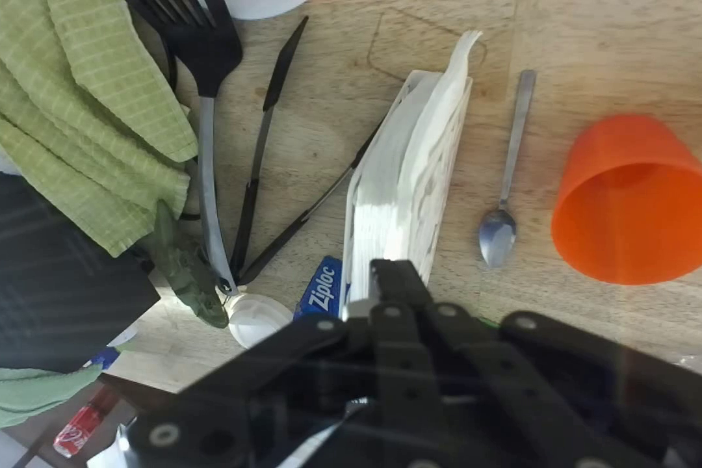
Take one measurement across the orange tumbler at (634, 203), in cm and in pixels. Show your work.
Actual span ≈ 10.3 cm
Edges: (634, 114), (634, 285)
Span in pixels = 285 − 114 = 171 px
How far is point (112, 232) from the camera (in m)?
0.495
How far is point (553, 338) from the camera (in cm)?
11.3
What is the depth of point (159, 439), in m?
0.084
